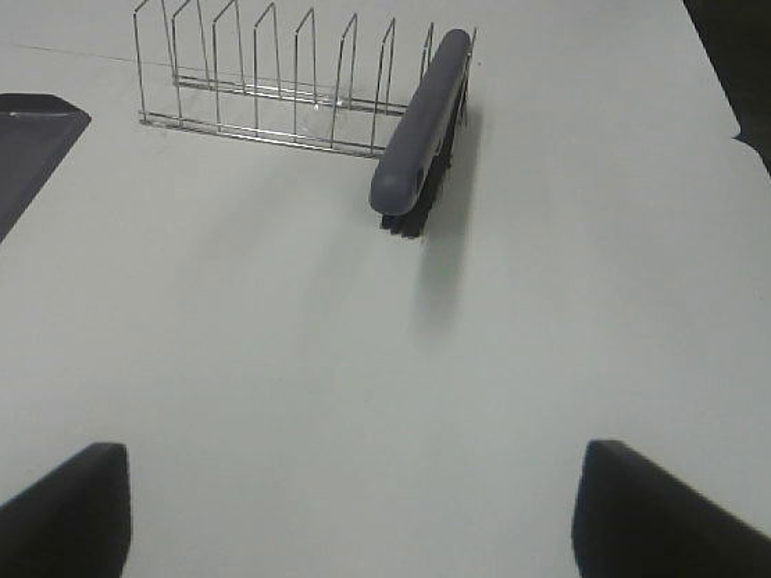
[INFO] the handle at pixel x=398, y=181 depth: 0.414m.
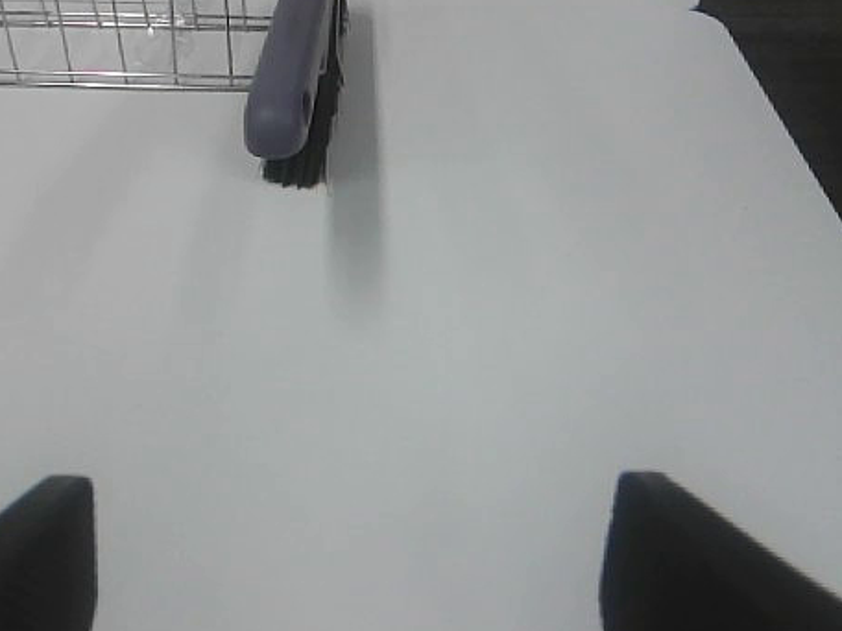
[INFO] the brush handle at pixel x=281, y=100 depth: 0.415m.
